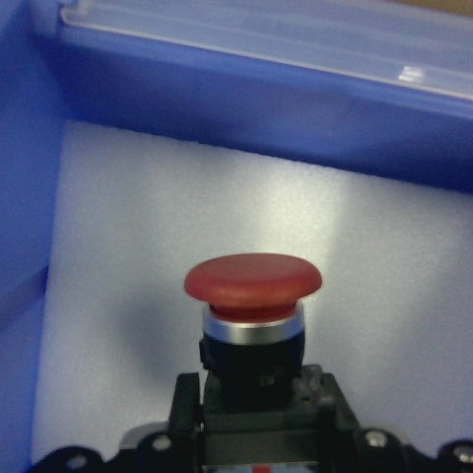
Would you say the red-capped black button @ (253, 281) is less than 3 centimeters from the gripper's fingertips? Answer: No
